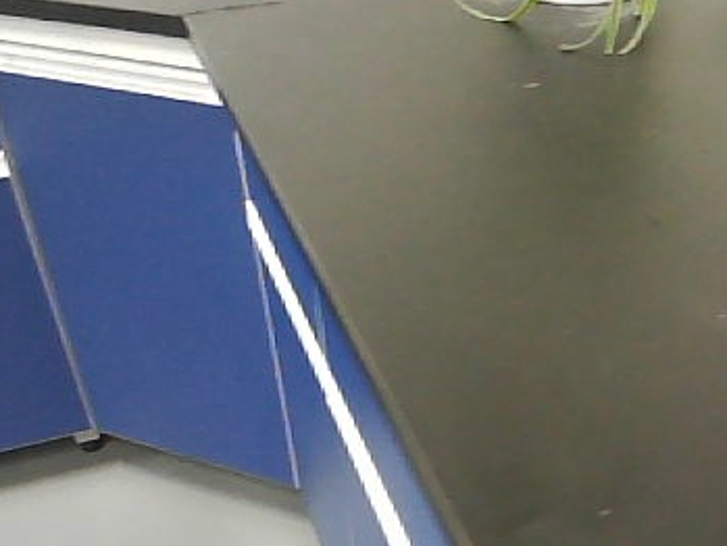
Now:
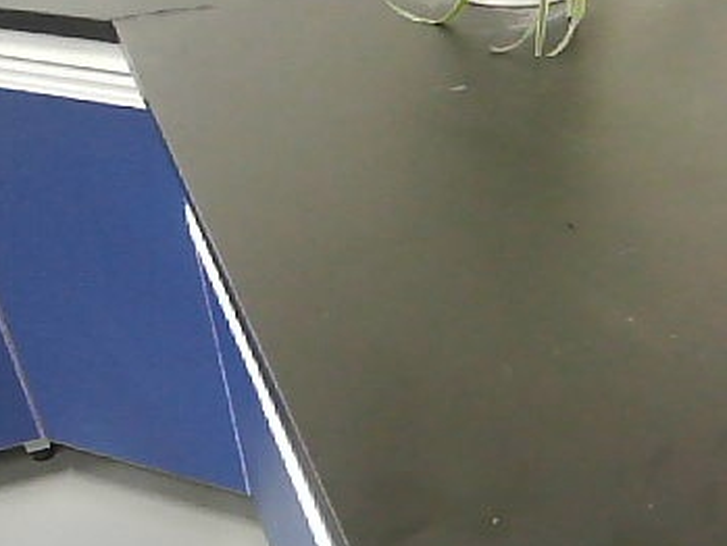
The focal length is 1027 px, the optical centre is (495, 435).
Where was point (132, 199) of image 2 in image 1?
[194, 193]
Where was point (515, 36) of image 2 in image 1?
[584, 34]
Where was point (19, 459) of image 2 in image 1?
[66, 450]
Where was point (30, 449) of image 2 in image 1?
[79, 439]
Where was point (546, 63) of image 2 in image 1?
[618, 61]
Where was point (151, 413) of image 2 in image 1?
[204, 406]
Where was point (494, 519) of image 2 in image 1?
[604, 511]
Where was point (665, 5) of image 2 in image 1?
out of view
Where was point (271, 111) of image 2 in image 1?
[347, 106]
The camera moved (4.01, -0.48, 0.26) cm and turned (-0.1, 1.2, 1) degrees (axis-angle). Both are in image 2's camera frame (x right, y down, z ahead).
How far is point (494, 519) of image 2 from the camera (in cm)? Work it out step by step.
Match in image 1: (604, 511)
Lens distortion: small
Without the rotation = (604, 511) rotated by (0.1, -1.2, -1) degrees = (584, 507)
Disparity in x = 584 - 494 = 90 px
Pixels from centre = 584 - 495 = 89 px
Depth = (focal length * move right - pixels from centre * move ahead) / disparity = (1027 * 4.01 - 89 * 0.26) / 90 = (4118.27 - 23.14) / 90 = 4095.13 / 90 = 45.5 cm
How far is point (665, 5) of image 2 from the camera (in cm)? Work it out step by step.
Match in image 1: out of view, so can't triangulate
Depth: about 120.7 cm
